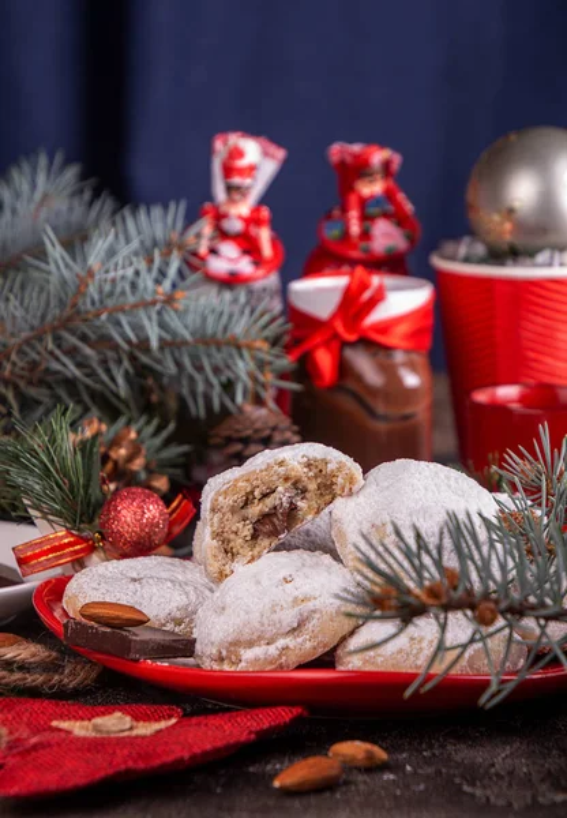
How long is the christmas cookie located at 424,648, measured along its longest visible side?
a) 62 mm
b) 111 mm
a
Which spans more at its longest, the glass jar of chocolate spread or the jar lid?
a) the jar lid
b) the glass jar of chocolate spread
b
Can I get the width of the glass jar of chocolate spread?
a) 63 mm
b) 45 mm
a
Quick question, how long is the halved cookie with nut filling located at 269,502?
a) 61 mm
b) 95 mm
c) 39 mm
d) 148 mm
a
